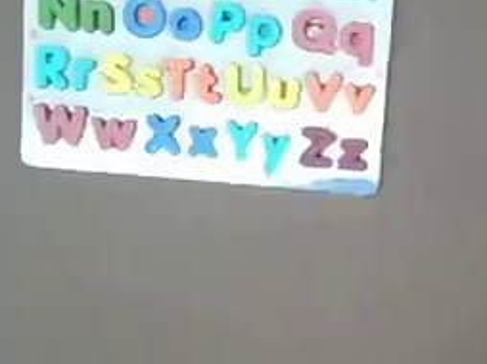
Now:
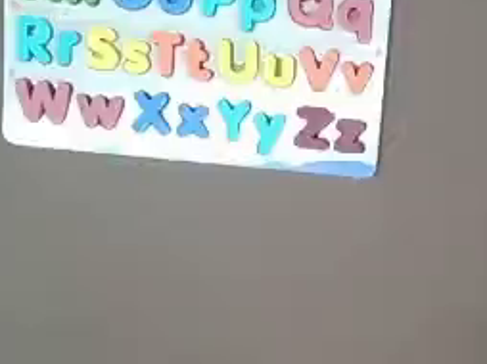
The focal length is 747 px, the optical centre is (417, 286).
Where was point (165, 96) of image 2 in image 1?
[176, 119]
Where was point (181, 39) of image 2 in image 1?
[191, 64]
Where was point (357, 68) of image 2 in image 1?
[359, 89]
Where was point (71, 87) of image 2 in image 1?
[87, 110]
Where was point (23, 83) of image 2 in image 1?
[41, 107]
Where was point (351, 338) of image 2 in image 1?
[356, 349]
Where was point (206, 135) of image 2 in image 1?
[214, 155]
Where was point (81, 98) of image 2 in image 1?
[96, 121]
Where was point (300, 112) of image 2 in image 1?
[304, 132]
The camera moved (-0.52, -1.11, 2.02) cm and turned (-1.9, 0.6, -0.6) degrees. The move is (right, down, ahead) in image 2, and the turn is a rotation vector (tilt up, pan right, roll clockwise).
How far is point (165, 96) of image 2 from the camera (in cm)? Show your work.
Same point in image 1: (176, 119)
Lens distortion: small
Corrected for the turn = (176, 119) rotated by (1.9, -0.6, 0.6) degrees = (167, 90)
Parallax in y = 90 - 96 = -6 px, too small to triangulate
Estimated depth: about 58.7 cm
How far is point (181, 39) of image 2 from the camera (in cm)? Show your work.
Same point in image 1: (191, 64)
Lens distortion: small
Corrected for the turn = (191, 64) rotated by (1.9, -0.6, 0.6) degrees = (182, 34)
Parallax in y = 34 - 39 = -5 px, too small to triangulate
Estimated depth: about 57.8 cm
